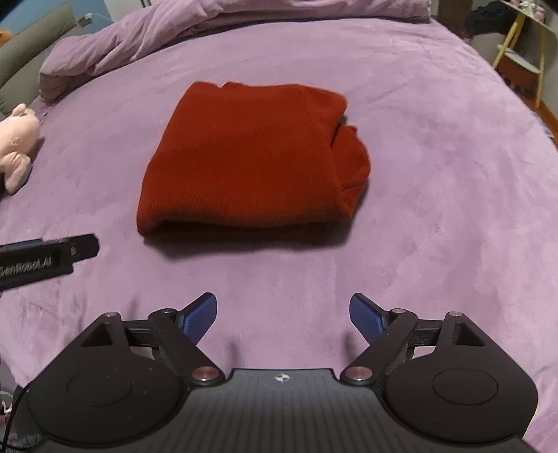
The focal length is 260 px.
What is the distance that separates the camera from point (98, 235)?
28.7 centimetres

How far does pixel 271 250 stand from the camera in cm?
22.9

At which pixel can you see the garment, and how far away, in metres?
(251,157), 0.229 metres

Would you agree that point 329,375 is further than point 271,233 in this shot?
No

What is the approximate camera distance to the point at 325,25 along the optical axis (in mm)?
493

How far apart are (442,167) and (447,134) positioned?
7.8cm

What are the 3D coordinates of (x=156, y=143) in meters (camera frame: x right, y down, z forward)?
(-0.198, -0.150, 0.350)

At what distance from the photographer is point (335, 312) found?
0.639ft

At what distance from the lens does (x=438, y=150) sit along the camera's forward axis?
0.272m

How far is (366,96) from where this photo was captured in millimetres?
332

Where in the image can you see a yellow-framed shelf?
(522,62)

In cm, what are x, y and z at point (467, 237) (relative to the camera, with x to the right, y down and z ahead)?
(17.8, -0.2, 20.8)

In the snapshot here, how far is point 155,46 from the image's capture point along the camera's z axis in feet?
1.954

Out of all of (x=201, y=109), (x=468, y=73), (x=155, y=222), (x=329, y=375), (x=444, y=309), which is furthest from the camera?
(x=468, y=73)

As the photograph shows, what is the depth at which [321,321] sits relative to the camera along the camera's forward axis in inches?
7.60

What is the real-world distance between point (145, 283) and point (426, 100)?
46.1cm

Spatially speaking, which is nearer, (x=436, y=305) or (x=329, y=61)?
(x=436, y=305)

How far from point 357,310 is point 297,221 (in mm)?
110
